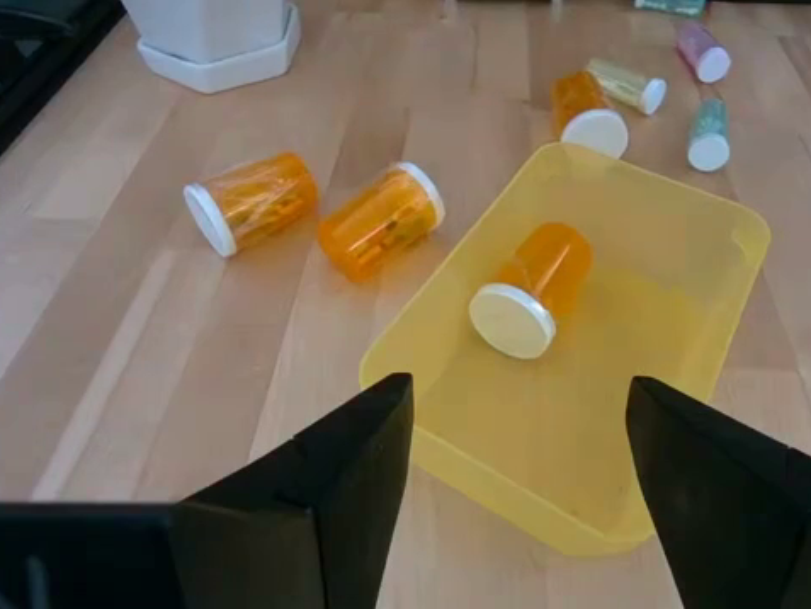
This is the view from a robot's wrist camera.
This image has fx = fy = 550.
Wrist image vertical direction from the gripper's centerline for the yellow bin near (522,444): down
the white cap near (510,318) distance from fingertips: 6.7 inches
fingers to the yellow bin forward along the gripper's axis: 5.3 inches
